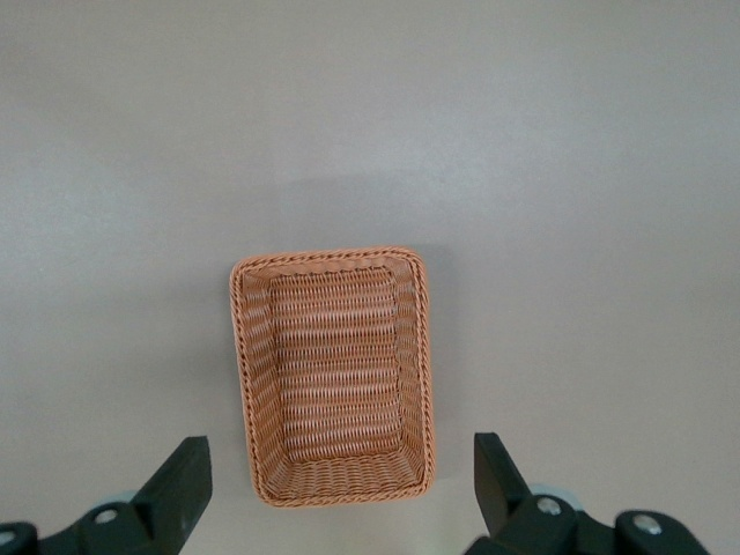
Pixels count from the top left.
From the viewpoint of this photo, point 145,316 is 62 centimeters away.
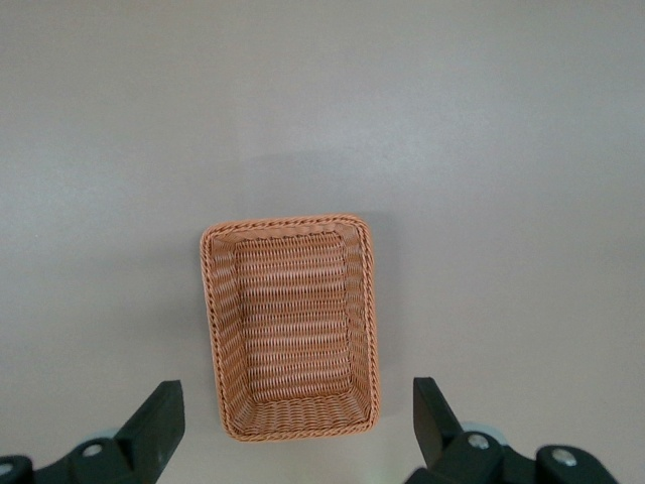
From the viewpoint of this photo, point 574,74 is 57 centimeters away.
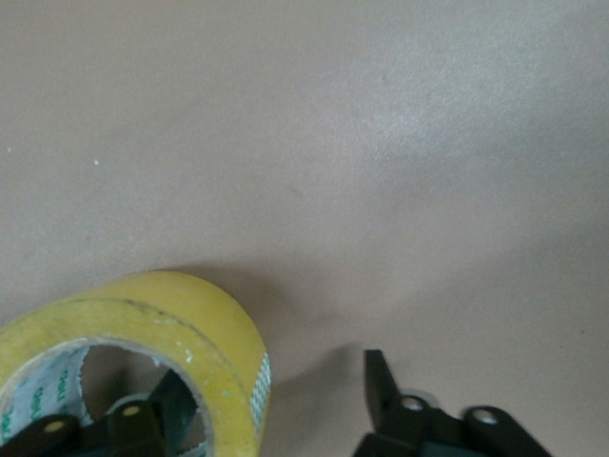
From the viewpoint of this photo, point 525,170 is 16 centimeters away.
